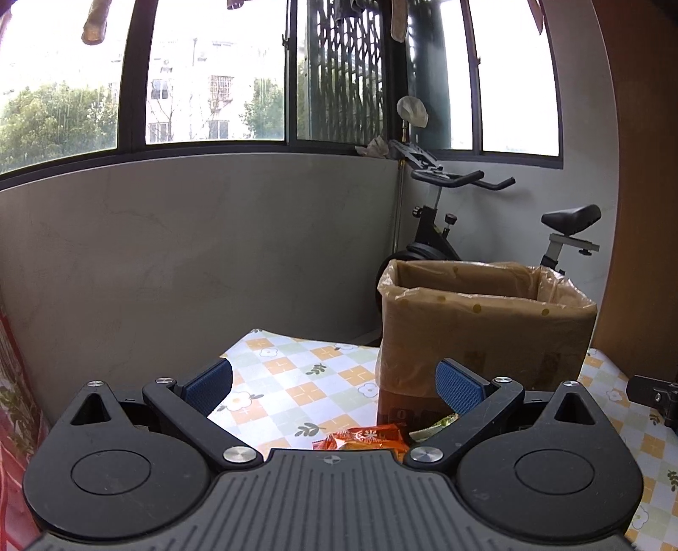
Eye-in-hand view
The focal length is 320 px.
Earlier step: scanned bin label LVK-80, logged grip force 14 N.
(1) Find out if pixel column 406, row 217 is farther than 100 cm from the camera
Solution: yep
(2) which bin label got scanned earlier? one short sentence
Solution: The scanned bin label was LVK-80.
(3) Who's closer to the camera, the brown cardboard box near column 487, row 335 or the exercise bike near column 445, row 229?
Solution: the brown cardboard box
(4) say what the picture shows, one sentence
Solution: A gripper's two dark fingers reach over a patterned tablecloth holding an open brown box and some shiny packets, with an exercise bike and windows behind.
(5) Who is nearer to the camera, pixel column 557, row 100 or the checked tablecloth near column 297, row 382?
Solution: the checked tablecloth near column 297, row 382
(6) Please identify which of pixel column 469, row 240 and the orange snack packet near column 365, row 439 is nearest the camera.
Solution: the orange snack packet near column 365, row 439
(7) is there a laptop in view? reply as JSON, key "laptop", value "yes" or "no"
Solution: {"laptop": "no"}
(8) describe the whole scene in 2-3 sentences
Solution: An indoor space with a grey wall under dark-framed windows, with trees and a pale building outside. A checked cloth covers the surface in front, with an open brown box and shiny packets on it, and an exercise bike stands behind the box. The gripper fills the bottom of the frame.
